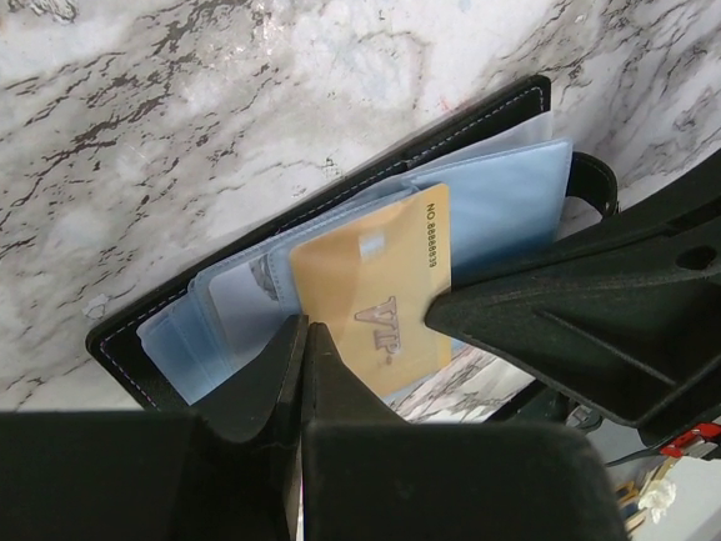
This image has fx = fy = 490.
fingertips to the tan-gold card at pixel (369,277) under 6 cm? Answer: Yes
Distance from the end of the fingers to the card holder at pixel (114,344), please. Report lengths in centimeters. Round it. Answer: 5
